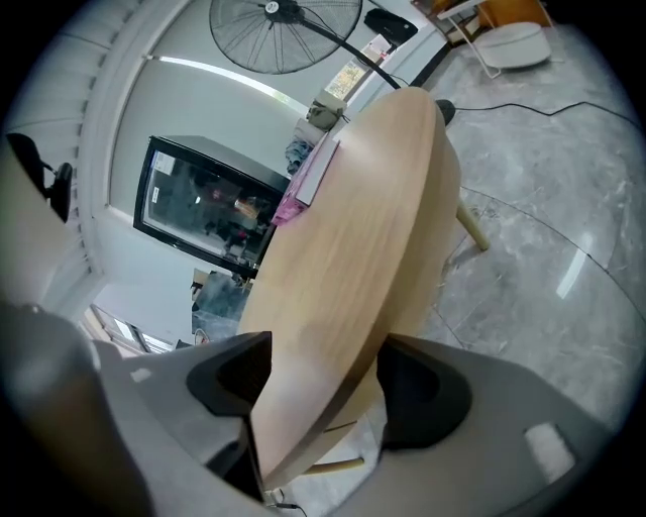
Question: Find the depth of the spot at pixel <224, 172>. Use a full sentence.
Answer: The spot at pixel <224, 172> has a depth from the camera of 0.426 m.

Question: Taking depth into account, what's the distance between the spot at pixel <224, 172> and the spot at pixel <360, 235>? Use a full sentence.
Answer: The real-world distance between the spot at pixel <224, 172> and the spot at pixel <360, 235> is approximately 0.562 m.

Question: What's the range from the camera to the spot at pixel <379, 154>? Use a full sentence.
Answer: Relative to the camera, the spot at pixel <379, 154> sits at a depth of 0.115 m.

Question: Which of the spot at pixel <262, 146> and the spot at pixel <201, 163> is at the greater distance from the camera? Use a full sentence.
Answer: Out of the spot at pixel <262, 146> and the spot at pixel <201, 163>, the one further from the camera is the spot at pixel <262, 146>.

